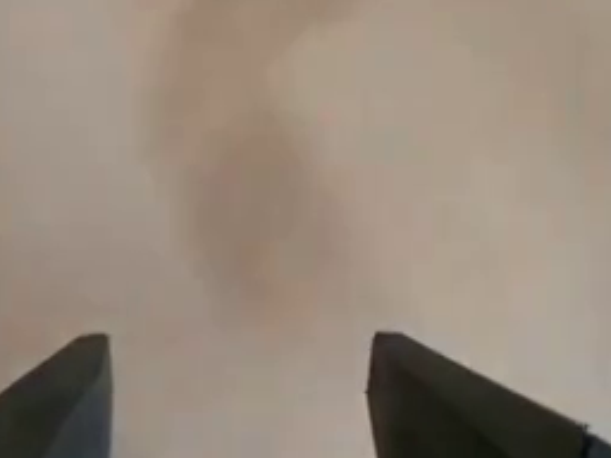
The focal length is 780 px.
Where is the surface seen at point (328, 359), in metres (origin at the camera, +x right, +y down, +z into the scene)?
(0.007, 0.044, 0.266)

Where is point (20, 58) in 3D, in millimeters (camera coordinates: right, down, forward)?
(-96, -58, 251)

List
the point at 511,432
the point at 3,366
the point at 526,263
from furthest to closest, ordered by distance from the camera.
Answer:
the point at 526,263 > the point at 3,366 > the point at 511,432

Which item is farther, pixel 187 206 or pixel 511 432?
pixel 187 206

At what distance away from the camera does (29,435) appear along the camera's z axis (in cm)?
7.1

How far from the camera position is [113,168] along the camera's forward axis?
256 millimetres

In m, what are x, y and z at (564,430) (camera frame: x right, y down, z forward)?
(0.025, 0.020, 0.083)

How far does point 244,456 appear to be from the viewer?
260 millimetres

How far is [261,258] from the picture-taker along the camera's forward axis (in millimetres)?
263

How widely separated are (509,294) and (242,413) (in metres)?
0.10

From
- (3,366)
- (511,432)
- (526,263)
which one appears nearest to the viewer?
(511,432)

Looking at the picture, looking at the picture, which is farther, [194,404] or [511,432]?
[194,404]

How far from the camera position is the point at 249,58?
0.27 m

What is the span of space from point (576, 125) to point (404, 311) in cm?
8.6

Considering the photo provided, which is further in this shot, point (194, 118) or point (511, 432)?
point (194, 118)

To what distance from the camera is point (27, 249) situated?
250mm

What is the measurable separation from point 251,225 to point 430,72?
0.08m

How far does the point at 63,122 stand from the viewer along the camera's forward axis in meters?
0.25

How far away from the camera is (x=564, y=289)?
0.28 meters

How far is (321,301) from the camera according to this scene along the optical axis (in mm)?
267

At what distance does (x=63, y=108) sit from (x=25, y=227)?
4.2 cm

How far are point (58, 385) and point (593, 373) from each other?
0.23 m

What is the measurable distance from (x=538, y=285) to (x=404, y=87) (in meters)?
0.08
